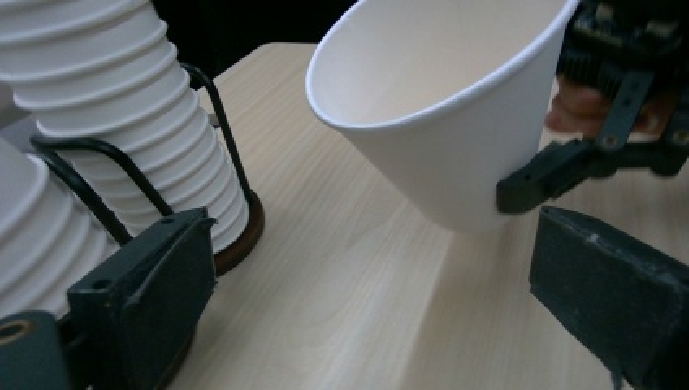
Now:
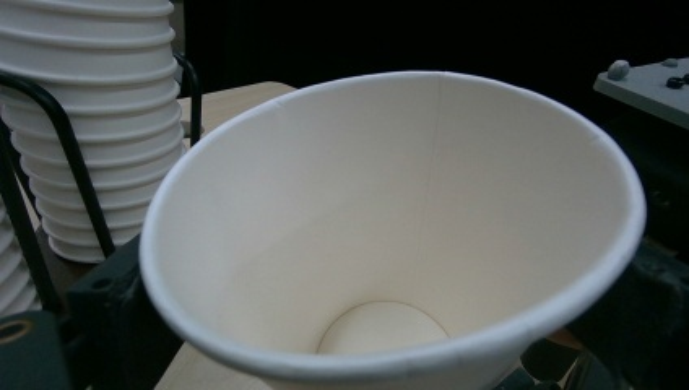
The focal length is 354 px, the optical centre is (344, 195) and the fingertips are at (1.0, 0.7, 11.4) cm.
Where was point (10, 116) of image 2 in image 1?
[85, 170]
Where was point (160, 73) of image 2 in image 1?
[181, 88]
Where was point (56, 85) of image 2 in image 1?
[109, 133]
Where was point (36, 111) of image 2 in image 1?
[102, 160]
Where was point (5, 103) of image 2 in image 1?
[77, 161]
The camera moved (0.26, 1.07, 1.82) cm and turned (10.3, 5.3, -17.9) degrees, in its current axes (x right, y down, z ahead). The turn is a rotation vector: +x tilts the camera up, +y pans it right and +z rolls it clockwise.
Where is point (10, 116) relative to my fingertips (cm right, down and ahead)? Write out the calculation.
Match in image 1: (85, 170)
Lens distortion: small
With the camera's turn undone = (85, 170) rotated by (-10.3, -5.3, 17.9) degrees = (49, 145)
Disparity in x = 49 - 10 = 39 px
Pixels from centre = 49 - 344 = -295 px
Depth = (focal length * move right - pixels from centre * move ahead) / disparity = (354 * 0.26 - (-295) * 1.82) / 39 = (92.04 - (-536.9)) / 39 = 628.94 / 39 = 16.1 cm
Right of the camera ≈ -15.4 cm
Down from the camera ≈ -3.6 cm
Offset = (right, down, depth) - fingertips = (-15.4, -3.6, 16.1) - (1.0, 0.7, 11.4) = (-16.4, -4.3, 4.7) cm
Between the fingers? no
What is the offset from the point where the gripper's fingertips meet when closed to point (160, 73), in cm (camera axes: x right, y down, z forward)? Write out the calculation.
Match in image 1: (181, 88)
Lens distortion: small
With the camera's turn undone = (181, 88) rotated by (-10.3, -5.3, 17.9) degrees = (181, 102)
Disparity in y = 102 - 73 = 29 px
Pixels from centre = 102 - 195 = -93 px
Depth = (focal length * move down - pixels from centre * move ahead) / disparity = (354 * 1.07 - (-93) * 1.82) / 29 = (378.78 - (-169.26)) / 29 = 548.04 / 29 = 18.9 cm
Right of the camera ≈ -10.0 cm
Down from the camera ≈ -6.6 cm
Offset = (right, down, depth) - fingertips = (-10.0, -6.6, 18.9) - (1.0, 0.7, 11.4) = (-11.0, -7.3, 7.5) cm
Between the fingers? no
